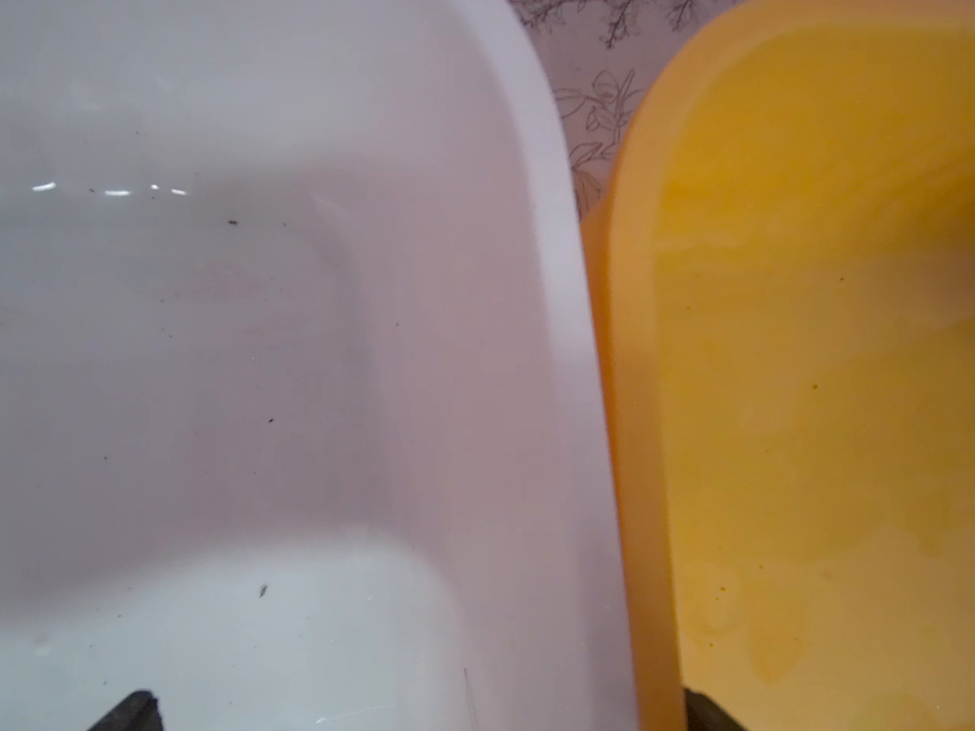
If the camera pans steadily, which direction, left or right, makes the white box seen at <15, 334> drop out of view soonest?
Right

Turn this picture through a full turn: is the white box seen at <15, 334> then on the right or left of it?
Left

